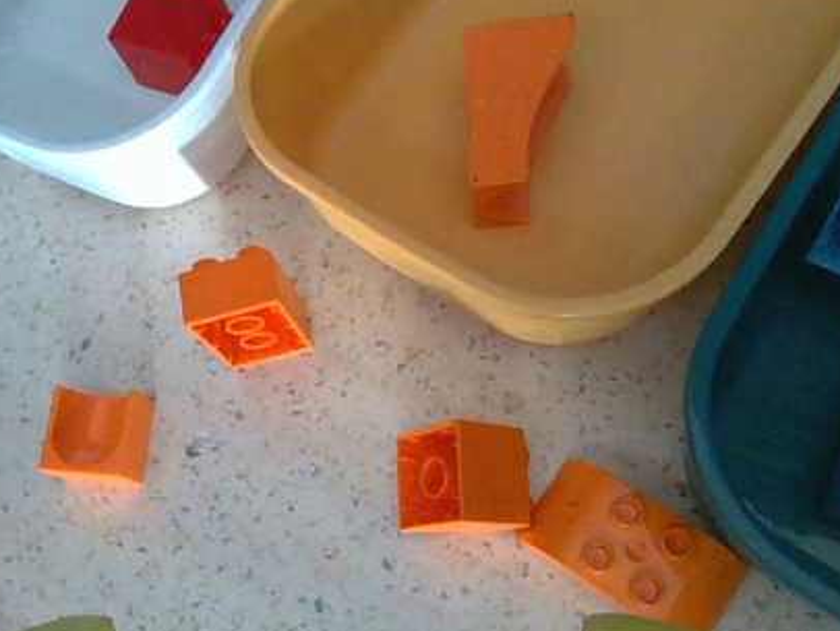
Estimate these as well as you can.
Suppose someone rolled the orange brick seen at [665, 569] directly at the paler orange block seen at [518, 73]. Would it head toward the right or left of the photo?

Left

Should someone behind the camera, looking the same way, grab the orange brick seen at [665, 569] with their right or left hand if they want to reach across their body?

Left

